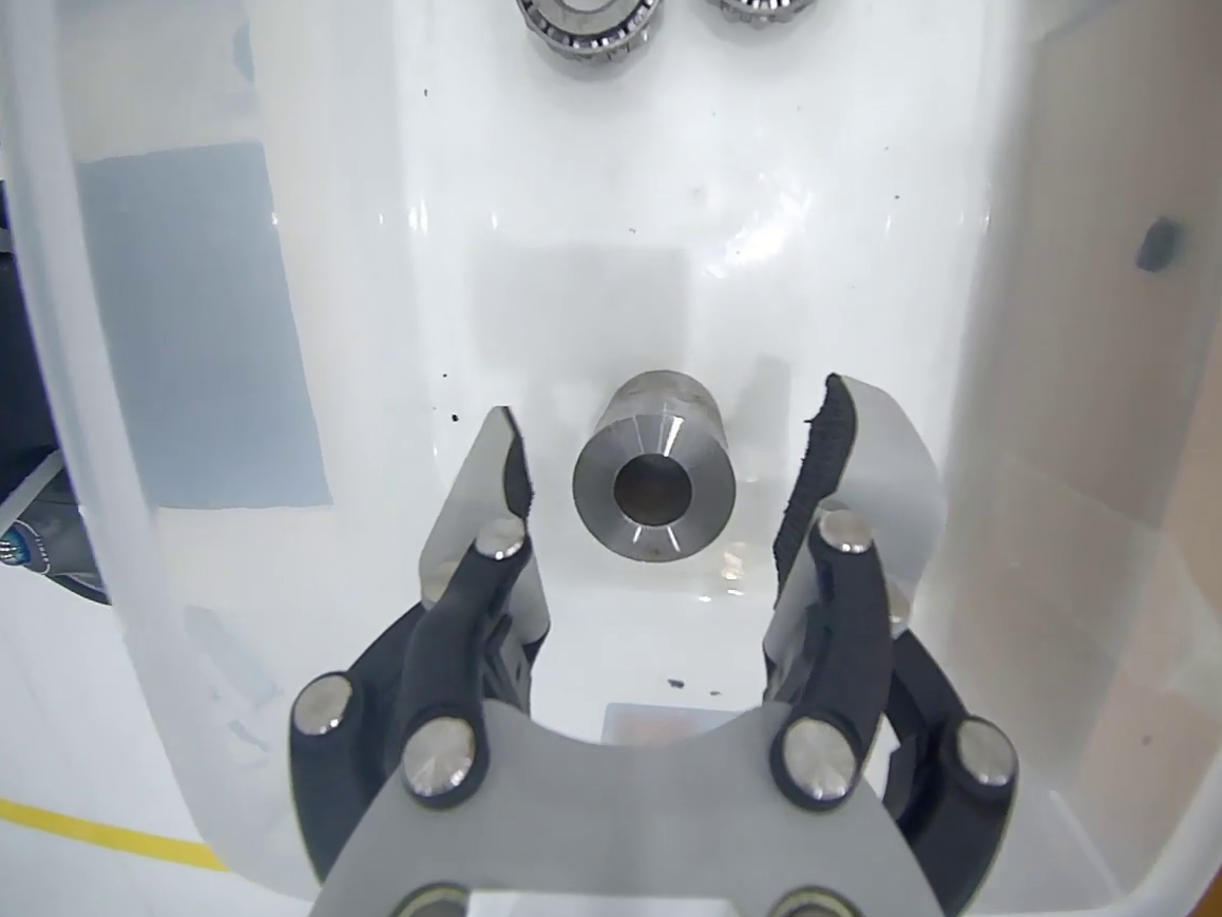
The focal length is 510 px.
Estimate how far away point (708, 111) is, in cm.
13.6
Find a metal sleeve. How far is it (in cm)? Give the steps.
Position in the image: (651, 492)
Edges: (573, 485), (726, 452)
Size in pixels = sqrt((726 - 573)^2 + (485 - 452)^2) = 157 px
Physical size: about 3.6 cm
Depth = focal length * physical size / size in pixels = 510 * 3.6 / 157 = 11.7 cm
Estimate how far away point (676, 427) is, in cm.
11.3
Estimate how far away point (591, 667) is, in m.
0.187
